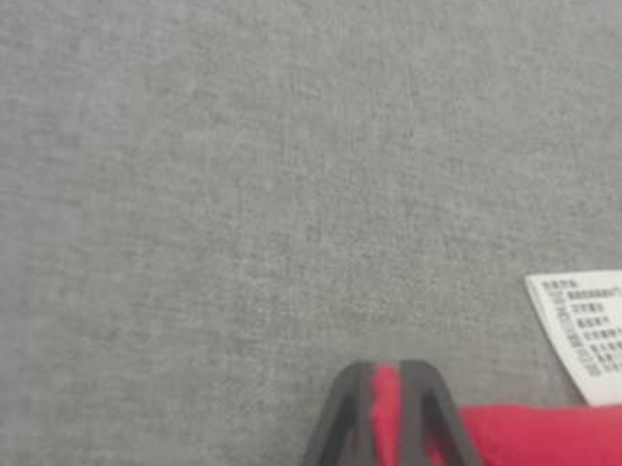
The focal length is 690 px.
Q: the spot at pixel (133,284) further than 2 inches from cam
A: yes
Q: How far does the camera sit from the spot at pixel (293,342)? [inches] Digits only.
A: 4.4
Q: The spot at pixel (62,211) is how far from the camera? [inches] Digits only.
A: 4.5
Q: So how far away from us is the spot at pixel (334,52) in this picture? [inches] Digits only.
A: 6.3
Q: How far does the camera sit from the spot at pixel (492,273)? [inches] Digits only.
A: 5.3
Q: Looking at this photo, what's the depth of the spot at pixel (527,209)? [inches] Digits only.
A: 5.8
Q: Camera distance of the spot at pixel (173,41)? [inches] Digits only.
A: 5.7
